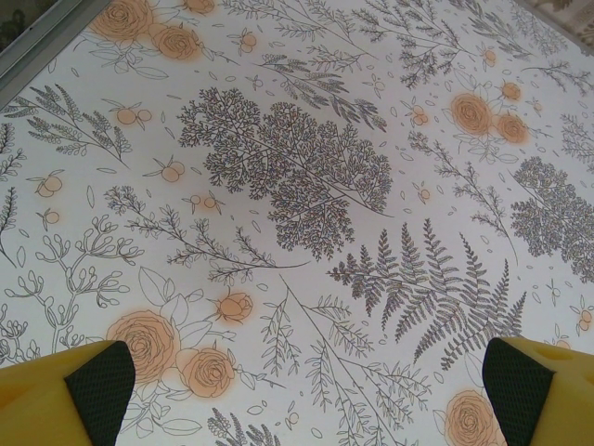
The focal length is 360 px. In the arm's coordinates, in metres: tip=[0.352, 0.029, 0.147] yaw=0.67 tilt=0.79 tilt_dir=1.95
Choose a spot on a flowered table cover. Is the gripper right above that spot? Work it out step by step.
Flowered table cover: at (302, 199)
Spot straight below the gripper: (244, 343)
Offset right in the image ≈ 0.035 m
Offset up in the image ≈ 0.093 m
Image right, in the arm's axes = (cos(yaw), sin(yaw)) = (cos(0.67), sin(0.67)) = (0.784, 0.621)
Image up, in the arm's axes = (-sin(yaw), cos(yaw)) = (-0.621, 0.784)
Move = offset right * image right + offset up * image up = 0.035 * (0.784, 0.621) + 0.093 * (-0.621, 0.784) = (-0.030, 0.095) m
Goal = tip + move = (0.352, 0.029) + (-0.030, 0.095) = (0.322, 0.124) m
Length of the move = sqrt((-0.030)^2 + 0.095^2) = 0.100 m
Lined up (within 0.02 m)? 0.100 >= 0.02, so no
